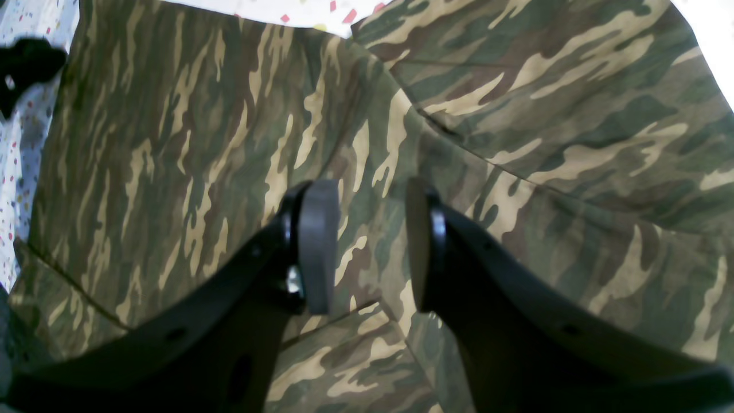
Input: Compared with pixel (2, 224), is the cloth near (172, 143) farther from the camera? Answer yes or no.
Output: No
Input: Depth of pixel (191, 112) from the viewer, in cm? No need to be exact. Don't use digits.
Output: Twenty-nine centimetres
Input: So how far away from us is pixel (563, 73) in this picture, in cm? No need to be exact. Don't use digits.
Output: Twenty centimetres
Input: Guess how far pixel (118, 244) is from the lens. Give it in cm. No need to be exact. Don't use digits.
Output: Thirty-three centimetres
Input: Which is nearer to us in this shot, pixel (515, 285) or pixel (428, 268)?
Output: Pixel (515, 285)
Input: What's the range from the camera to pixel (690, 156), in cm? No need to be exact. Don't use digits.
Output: Eighteen centimetres
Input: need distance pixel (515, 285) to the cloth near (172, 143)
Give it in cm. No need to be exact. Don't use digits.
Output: Thirty-three centimetres
